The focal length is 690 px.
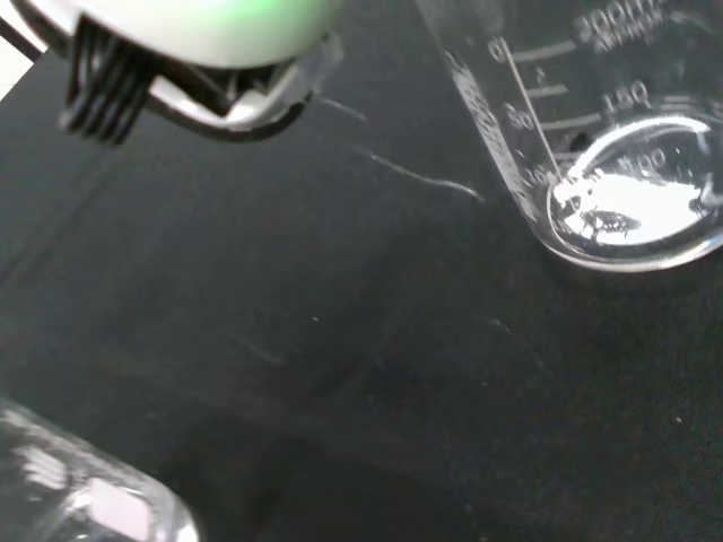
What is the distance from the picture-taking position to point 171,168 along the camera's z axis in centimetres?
34.4

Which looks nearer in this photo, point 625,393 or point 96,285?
point 625,393

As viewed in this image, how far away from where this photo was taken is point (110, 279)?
0.308 meters

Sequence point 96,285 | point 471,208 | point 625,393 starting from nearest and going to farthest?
1. point 625,393
2. point 471,208
3. point 96,285

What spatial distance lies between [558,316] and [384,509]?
0.066m

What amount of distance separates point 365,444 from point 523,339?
0.051m

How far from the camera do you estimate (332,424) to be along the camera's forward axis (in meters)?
0.196

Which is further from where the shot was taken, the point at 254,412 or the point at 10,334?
the point at 10,334

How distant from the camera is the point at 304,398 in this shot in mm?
207

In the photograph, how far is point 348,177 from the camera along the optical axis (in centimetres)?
26.4

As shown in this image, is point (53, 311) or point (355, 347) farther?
point (53, 311)

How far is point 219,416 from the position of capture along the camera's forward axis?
0.221 meters

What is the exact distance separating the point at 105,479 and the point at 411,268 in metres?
0.105

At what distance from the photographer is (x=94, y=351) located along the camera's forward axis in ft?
0.916

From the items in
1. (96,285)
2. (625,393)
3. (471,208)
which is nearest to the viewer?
(625,393)

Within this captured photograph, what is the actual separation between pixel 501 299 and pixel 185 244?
0.154 m

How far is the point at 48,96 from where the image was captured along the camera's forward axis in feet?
1.701

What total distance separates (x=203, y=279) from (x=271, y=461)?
0.314 ft

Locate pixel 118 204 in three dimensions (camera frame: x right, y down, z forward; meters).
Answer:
(-0.124, -0.034, 0.349)

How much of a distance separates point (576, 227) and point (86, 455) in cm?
13.6

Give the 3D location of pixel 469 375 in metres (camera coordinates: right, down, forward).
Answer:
(0.028, 0.027, 0.183)

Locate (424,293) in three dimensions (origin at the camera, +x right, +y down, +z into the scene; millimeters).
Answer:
(18, 6, 208)

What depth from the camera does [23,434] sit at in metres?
0.157
